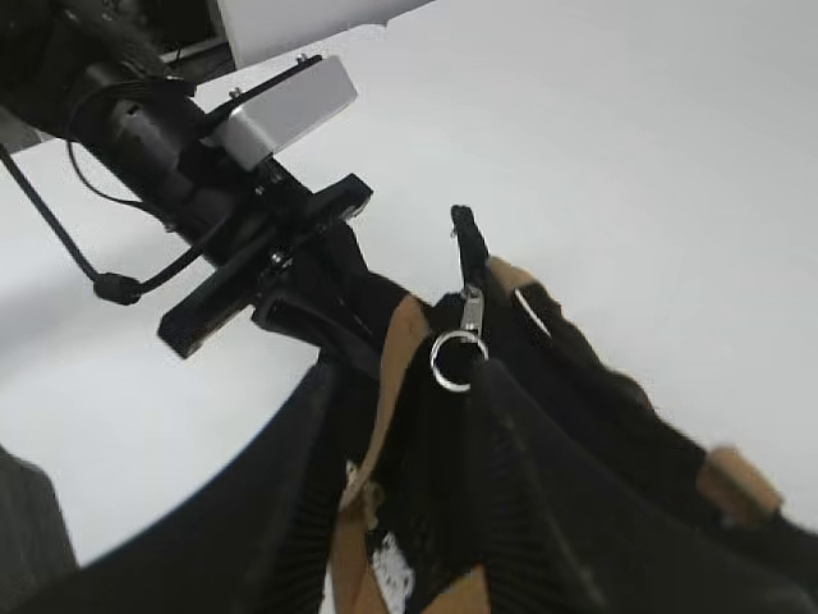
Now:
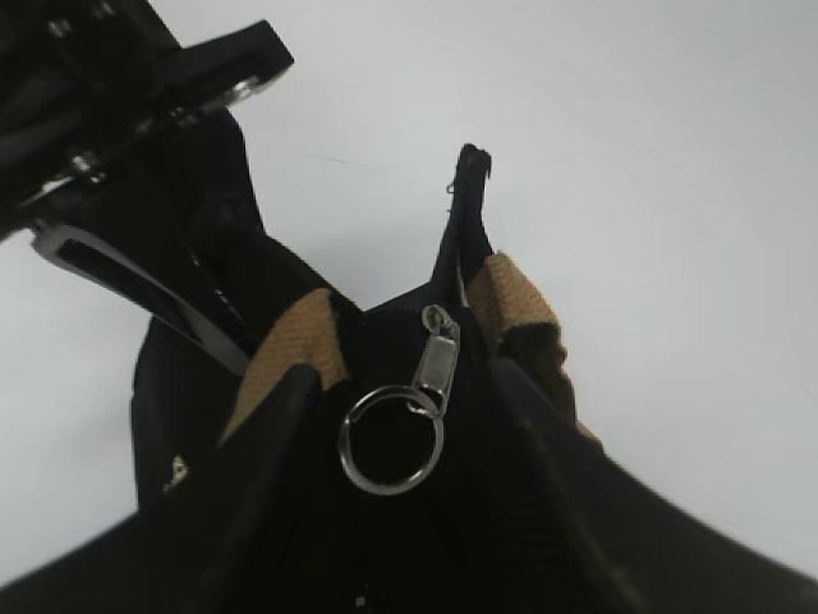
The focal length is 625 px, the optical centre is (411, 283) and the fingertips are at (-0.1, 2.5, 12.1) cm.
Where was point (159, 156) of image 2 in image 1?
[314, 248]
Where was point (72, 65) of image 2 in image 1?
[267, 204]
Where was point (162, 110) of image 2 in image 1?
[310, 226]
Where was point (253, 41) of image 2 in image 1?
[348, 185]
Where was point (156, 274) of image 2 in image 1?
[324, 312]
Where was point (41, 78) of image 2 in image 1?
[252, 218]
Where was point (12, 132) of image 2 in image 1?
[242, 248]
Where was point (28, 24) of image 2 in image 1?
[244, 193]
